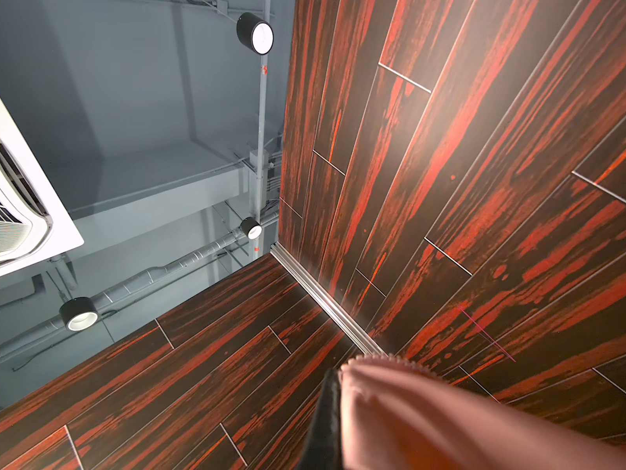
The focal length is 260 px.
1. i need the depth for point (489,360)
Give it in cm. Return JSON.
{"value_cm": 53.3}
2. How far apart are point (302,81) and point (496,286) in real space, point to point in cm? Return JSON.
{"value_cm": 56.8}
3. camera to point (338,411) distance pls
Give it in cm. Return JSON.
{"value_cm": 7.2}
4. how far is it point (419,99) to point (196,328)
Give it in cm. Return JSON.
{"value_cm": 78.7}
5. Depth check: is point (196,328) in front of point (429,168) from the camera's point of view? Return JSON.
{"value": false}
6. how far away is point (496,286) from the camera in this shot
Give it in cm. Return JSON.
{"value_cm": 45.6}
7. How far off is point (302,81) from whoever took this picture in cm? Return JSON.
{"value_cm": 59.7}
